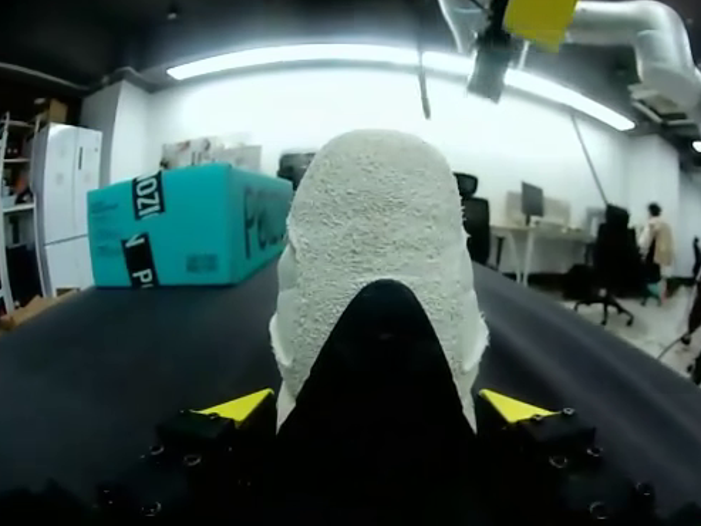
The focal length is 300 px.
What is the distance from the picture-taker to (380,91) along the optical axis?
286.8 centimetres

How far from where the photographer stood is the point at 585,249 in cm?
302.6

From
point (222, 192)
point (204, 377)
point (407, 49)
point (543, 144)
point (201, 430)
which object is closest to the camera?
point (201, 430)

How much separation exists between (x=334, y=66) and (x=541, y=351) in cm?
348.0

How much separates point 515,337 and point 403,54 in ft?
10.32

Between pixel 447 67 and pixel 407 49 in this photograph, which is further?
pixel 447 67

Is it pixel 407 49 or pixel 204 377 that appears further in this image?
pixel 407 49

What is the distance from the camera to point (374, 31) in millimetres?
2300

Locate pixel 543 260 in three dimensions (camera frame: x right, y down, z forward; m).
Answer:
(2.371, -0.070, 3.161)

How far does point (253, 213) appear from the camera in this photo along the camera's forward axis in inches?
17.50

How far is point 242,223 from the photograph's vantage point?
398 mm

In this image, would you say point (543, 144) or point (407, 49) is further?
point (543, 144)

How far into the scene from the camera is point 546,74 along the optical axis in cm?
235.2

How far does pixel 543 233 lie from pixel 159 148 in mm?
4510

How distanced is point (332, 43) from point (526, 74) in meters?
2.06

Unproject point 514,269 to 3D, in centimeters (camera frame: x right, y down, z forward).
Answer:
(185.6, 4.6, 307.0)

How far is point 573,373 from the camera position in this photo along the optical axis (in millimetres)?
146

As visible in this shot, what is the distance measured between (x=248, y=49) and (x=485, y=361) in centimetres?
325.1

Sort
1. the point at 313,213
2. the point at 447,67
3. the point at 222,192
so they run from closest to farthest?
the point at 313,213 → the point at 222,192 → the point at 447,67

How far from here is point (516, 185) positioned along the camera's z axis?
3.02 m

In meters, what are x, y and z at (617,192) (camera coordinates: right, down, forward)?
(3.815, -1.154, 2.990)

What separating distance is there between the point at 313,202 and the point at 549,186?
3911mm

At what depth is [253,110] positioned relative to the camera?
9.495 feet
